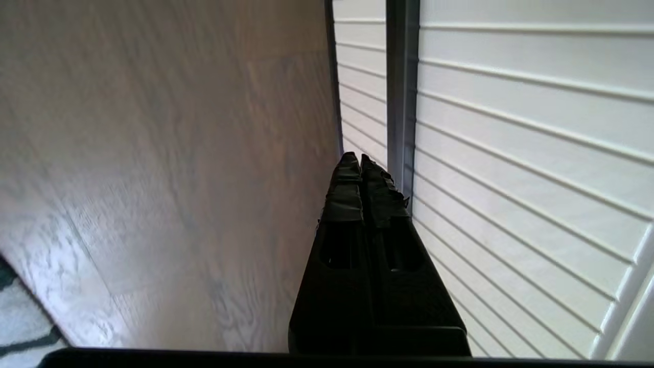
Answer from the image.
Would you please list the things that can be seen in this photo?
A black gripper, a brown wood-grain surface, white slatted panels, a dark vertical strip and a bit of grey and dark patterned material in the corner.

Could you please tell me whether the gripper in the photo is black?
Yes, it is black.

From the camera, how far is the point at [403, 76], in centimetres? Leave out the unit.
22.7

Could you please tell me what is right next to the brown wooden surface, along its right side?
White slatted panels with a dark frame

